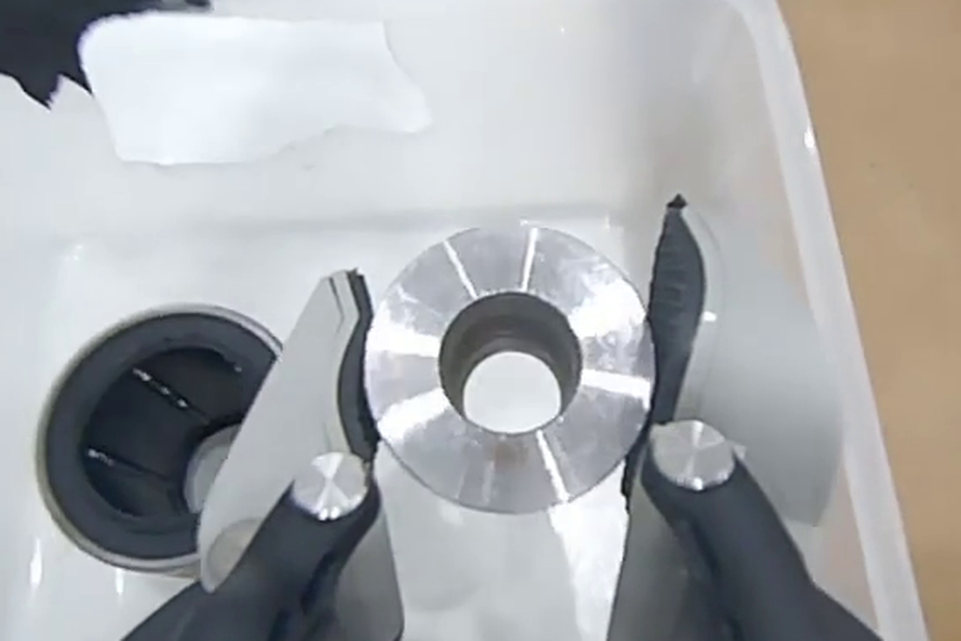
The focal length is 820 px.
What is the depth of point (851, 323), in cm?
14.2
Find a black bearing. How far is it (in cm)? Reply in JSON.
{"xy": [136, 432], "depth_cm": 18.0}
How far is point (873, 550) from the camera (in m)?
0.13
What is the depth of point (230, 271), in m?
0.24
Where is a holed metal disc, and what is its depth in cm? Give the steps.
Location: (589, 315)
Endpoints: (364, 368), (653, 368)
Size in pixels = 653 - 364 = 289 px
True size ~ 3.8 cm
Depth = focal length * true size / size in pixels = 820 * 3.8 / 289 = 10.8 cm
